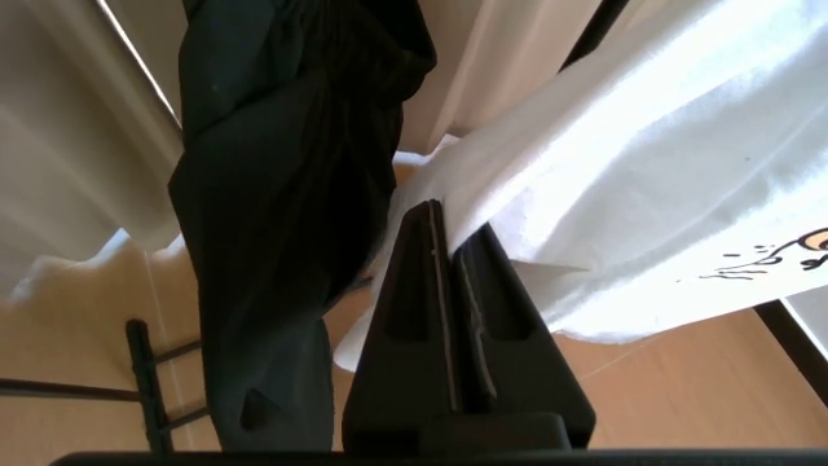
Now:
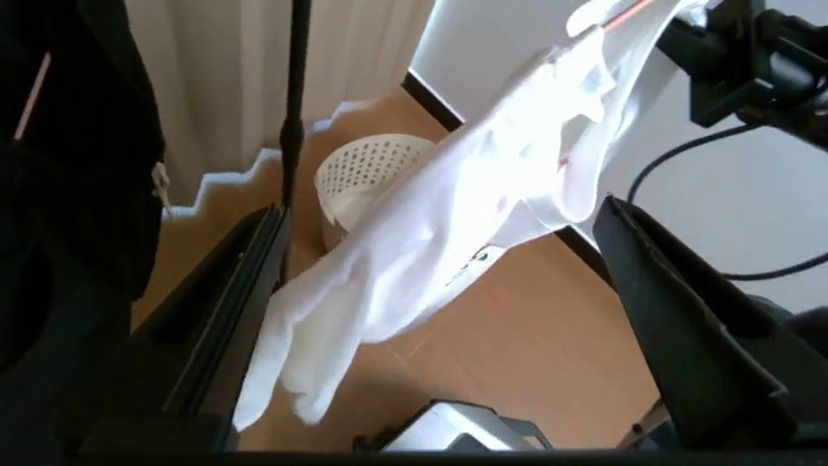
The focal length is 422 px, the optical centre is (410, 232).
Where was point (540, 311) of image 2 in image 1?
[720, 406]
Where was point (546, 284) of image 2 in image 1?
[737, 376]
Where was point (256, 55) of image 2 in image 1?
[484, 35]
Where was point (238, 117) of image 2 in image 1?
[443, 97]
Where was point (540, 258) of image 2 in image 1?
[736, 341]
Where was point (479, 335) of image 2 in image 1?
[633, 406]
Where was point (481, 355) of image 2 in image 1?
[631, 430]
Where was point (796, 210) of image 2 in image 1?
out of view
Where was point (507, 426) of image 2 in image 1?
out of view
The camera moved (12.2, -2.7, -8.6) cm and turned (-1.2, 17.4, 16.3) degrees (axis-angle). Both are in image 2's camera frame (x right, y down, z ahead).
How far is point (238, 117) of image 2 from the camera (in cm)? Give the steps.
Same point in image 1: (443, 97)
Lens distortion: small
Corrected for the turn = (443, 97) rotated by (1.2, -17.4, -16.3) degrees = (272, 97)
Parallax in x = 272 − 238 = 34 px
Pixels from centre = 272 − 410 = -138 px
Depth = (focal length × move right − pixels from centre × move ahead) ÷ parallax = (422 × 12.2 − (-138) × (-8.6)) ÷ 34 = (5148.4 − 1186.8) ÷ 34 = 3961.6 ÷ 34 = 116.5 cm
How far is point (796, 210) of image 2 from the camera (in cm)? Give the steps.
Same point in image 1: out of view, so can't triangulate
Depth by eye ≈ 105.1 cm
